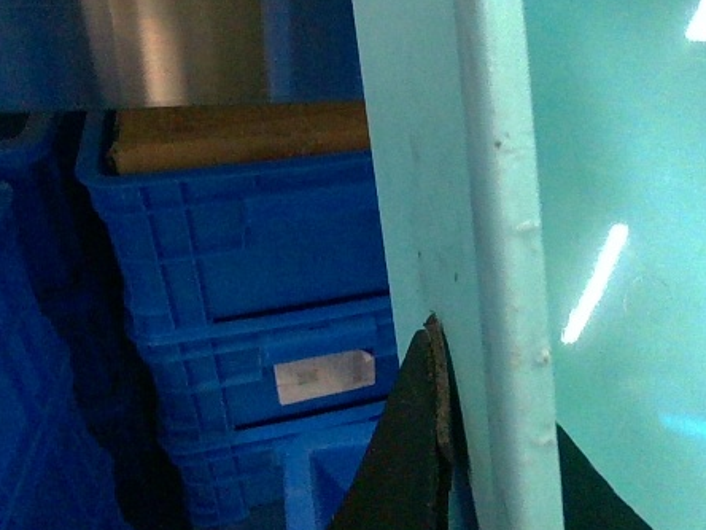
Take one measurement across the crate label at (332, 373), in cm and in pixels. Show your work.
Real size ≈ 9.2 cm
Edge pixels: (277, 385), (373, 365)
Size in pixels = sqrt((373 - 277)^2 + (385 - 365)^2) = 98 px
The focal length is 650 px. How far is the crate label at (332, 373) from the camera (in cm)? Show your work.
Distance = focal length * real size / size in pixels = 650 * 9.2 / 98 = 61.0 cm
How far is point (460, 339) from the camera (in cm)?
7.7
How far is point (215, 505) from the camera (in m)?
0.68
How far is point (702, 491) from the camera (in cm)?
15.6
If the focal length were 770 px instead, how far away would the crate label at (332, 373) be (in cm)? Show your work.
Distance = focal length * real size / size in pixels = 770 * 9.2 / 98 = 72.3 cm
